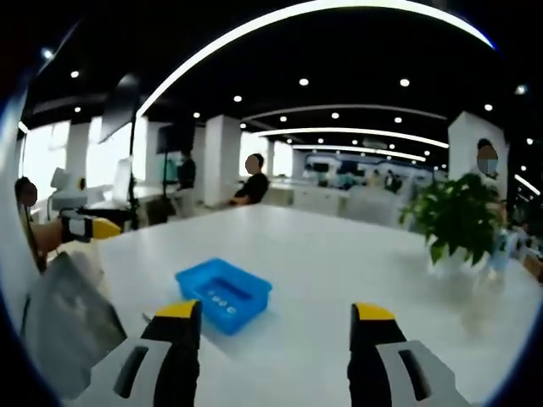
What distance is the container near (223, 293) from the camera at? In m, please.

Approximately 0.346 meters.

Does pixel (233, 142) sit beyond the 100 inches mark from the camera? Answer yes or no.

Yes

